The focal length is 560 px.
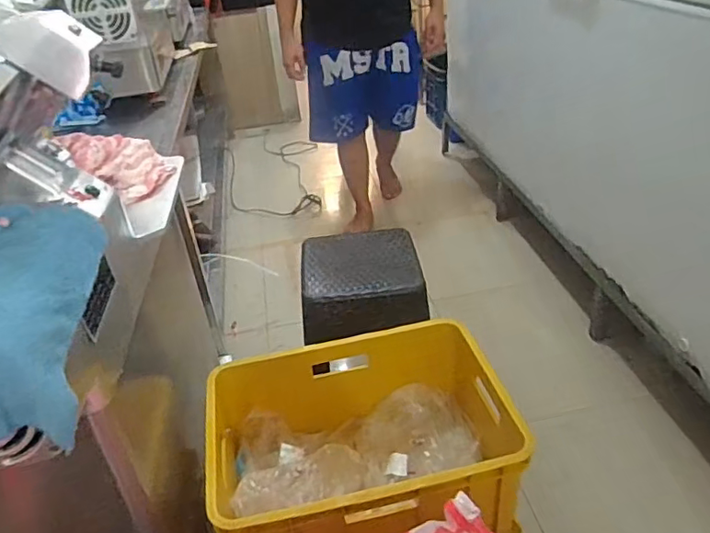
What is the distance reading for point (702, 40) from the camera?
112.7 centimetres

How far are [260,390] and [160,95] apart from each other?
0.981 metres

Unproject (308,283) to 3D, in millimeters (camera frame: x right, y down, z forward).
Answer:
(-107, 40, 1277)

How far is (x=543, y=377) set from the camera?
73.68 inches

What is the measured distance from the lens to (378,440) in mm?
1115

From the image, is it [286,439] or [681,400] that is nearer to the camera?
[286,439]

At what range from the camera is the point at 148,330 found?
3.752 feet

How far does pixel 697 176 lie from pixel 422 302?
744 millimetres

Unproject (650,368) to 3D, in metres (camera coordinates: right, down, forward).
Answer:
(0.767, 0.267, 1.455)

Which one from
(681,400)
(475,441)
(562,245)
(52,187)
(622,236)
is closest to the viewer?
(52,187)

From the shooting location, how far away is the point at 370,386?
43.80 inches

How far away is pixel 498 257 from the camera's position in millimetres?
2170

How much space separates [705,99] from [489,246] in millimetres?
1051

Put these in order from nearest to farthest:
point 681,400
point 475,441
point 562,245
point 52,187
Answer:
point 52,187
point 475,441
point 681,400
point 562,245

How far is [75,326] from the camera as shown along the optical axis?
571 millimetres

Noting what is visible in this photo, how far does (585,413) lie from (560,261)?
26.51 inches

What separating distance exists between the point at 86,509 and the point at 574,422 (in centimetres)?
110.4

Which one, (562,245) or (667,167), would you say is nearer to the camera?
(667,167)

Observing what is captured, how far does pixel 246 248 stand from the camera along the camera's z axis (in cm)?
232.5

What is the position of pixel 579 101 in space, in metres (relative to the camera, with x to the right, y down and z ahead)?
(0.693, -0.509, 1.734)

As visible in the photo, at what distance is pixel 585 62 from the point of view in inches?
63.88

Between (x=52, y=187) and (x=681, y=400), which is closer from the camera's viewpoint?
(x=52, y=187)

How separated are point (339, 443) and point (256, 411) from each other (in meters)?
0.182
